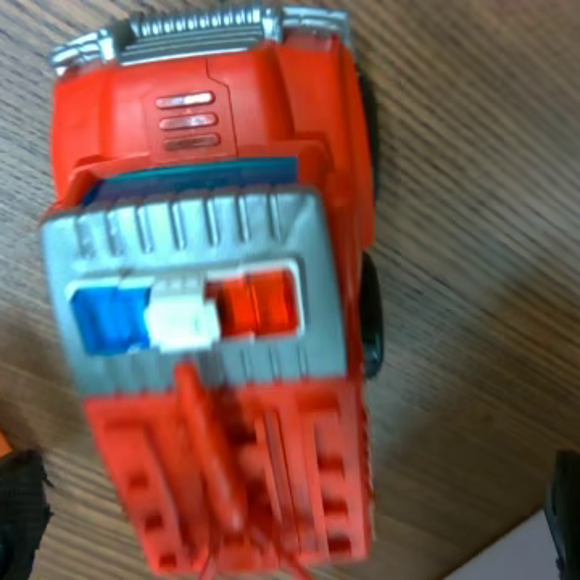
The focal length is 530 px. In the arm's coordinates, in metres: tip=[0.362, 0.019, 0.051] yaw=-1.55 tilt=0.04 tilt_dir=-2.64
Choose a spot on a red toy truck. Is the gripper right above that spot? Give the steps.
Red toy truck: pixel (210, 218)
Where the gripper would land: (293, 476)
Gap right in the picture ≈ -0.012 m
Gap up in the picture ≈ 0.048 m
Picture right, in the arm's axes = (cos(yaw), sin(yaw)) = (cos(-1.55), sin(-1.55)) = (0.021, -1.000)
Picture up, in the arm's axes = (-sin(yaw), cos(yaw)) = (1.000, 0.021)
Move = gap right * picture right + gap up * picture up = -0.012 * (0.021, -1.000) + 0.048 * (1.000, 0.021) = (0.048, 0.013) m
New position = tip + move = (0.362, 0.019) + (0.048, 0.013) = (0.410, 0.032) m
Length of the move = sqrt(0.048^2 + 0.013^2) = 0.050 m
Lined up (within 0.02 m)? 0.050 >= 0.02, so no
